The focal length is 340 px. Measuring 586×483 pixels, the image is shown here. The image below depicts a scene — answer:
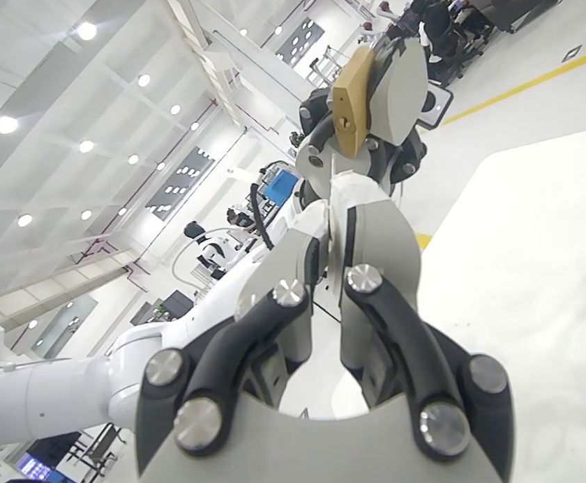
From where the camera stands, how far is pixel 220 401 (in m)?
0.07

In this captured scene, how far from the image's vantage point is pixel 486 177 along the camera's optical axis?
62.6 cm

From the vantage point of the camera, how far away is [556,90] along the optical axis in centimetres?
186.8

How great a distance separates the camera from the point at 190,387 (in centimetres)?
7.3

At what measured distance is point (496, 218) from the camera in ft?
1.74

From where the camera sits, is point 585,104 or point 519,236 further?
point 585,104

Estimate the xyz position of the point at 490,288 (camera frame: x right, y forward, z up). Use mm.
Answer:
(275, 457, -65)

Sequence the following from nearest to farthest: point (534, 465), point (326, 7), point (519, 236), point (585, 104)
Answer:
point (534, 465) → point (519, 236) → point (585, 104) → point (326, 7)

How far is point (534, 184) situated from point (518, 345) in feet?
0.89

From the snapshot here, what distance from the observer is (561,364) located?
316mm

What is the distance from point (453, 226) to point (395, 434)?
0.64 metres

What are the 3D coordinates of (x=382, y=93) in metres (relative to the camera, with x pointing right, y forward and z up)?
(0.044, 0.151, 0.072)

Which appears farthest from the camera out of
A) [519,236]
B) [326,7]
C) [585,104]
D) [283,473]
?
[326,7]

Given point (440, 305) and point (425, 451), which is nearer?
point (425, 451)

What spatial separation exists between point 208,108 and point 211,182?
1475mm

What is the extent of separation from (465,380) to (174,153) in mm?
7032

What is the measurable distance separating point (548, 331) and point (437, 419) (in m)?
0.38

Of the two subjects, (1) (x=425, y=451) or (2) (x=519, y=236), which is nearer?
(1) (x=425, y=451)

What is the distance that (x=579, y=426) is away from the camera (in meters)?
0.28

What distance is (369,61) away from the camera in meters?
0.15

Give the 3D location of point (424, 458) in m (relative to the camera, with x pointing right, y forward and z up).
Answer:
(0.024, 0.062, -0.039)

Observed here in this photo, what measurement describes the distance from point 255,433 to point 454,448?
0.117 ft

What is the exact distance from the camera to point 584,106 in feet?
5.02
